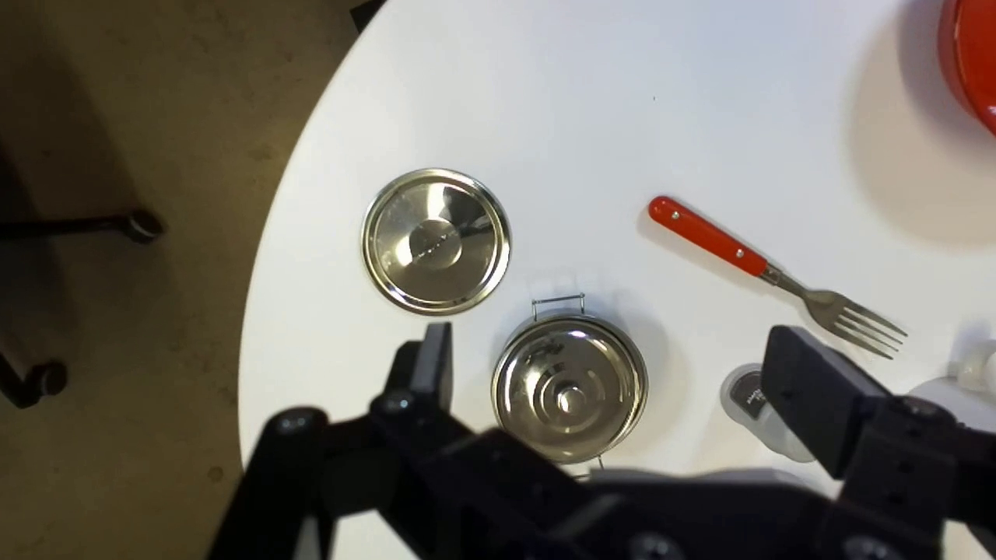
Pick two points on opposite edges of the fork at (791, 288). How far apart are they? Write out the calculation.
True size: about 20.2 cm
Opposite edges: (648, 207), (898, 348)
Apparent size = sqrt((898 - 648)^2 + (348 - 207)^2) = 287 px
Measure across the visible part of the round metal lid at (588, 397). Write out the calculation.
True size: about 9.2 cm
Opposite edges: (509, 344), (632, 426)
Apparent size = sqrt((632 - 509)^2 + (426 - 344)^2) = 148 px
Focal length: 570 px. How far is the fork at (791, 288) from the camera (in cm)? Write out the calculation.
Distance = focal length * true size / apparent size = 570 * 20.2 / 287 = 40.1 cm
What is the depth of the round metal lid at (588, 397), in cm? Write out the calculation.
Distance = focal length * true size / apparent size = 570 * 9.2 / 148 = 35.4 cm
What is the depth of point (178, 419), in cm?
143.1
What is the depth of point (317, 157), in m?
0.379
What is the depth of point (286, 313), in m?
0.404
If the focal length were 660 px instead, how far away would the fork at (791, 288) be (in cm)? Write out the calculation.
Distance = focal length * true size / apparent size = 660 * 20.2 / 287 = 46.5 cm
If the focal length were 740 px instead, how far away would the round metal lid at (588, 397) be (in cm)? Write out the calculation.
Distance = focal length * true size / apparent size = 740 * 9.2 / 148 = 46.0 cm
